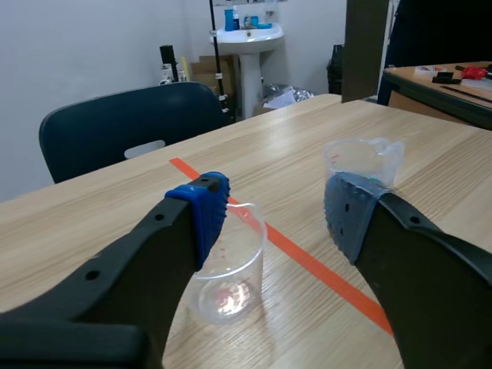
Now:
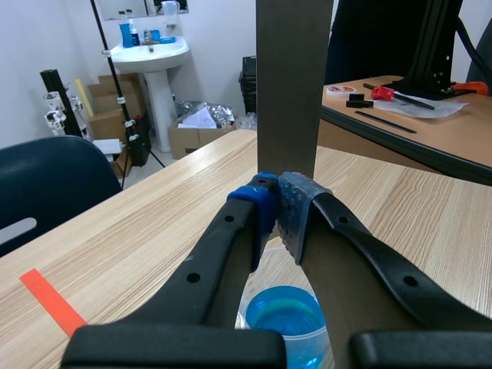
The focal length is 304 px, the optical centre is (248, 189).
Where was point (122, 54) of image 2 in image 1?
[223, 37]
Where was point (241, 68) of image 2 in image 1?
[331, 56]
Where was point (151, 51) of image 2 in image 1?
[249, 35]
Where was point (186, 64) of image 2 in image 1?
[278, 49]
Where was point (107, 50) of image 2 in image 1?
[214, 30]
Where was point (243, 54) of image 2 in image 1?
[334, 43]
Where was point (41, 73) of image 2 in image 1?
[160, 47]
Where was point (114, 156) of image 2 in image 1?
hidden
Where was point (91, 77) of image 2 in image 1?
[193, 56]
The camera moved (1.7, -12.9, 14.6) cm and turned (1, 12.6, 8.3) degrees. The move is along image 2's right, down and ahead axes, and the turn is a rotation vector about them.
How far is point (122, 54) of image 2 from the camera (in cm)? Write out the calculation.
In image 1: (223, 37)
Lens distortion: small
Corrected for the turn = (223, 37) rotated by (-1, -12.6, -8.3) degrees = (131, 46)
Shift in x = 131 - 122 = 9 px, too small to triangulate
Depth by eye ~ 217.0 cm
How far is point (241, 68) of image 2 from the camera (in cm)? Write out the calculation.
In image 1: (331, 56)
Lens distortion: small
Corrected for the turn = (331, 56) rotated by (-1, -12.6, -8.3) degrees = (243, 60)
Shift in y = 60 - 68 = -8 px, too small to triangulate
Depth by eye ~ 238.1 cm
